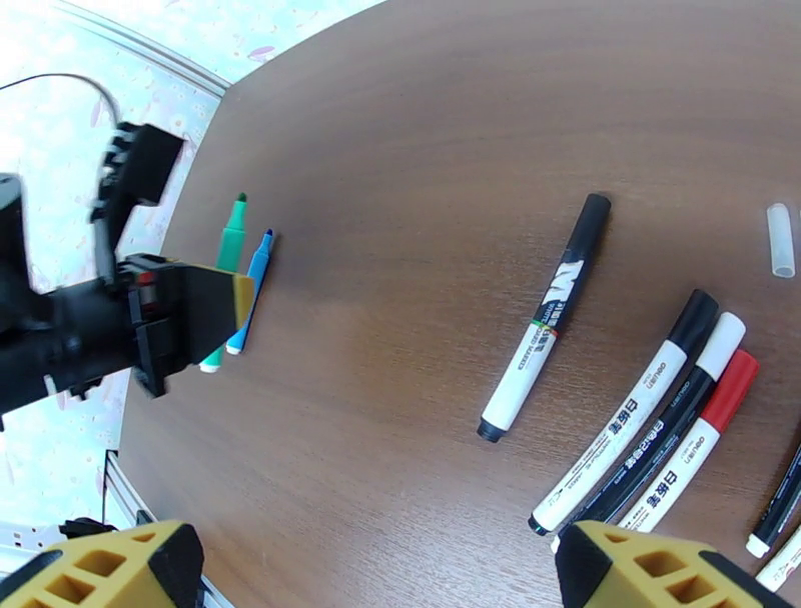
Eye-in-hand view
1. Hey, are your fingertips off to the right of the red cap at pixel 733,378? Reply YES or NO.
NO
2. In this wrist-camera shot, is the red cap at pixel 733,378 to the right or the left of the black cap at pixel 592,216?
right
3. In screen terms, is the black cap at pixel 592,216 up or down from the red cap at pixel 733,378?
up
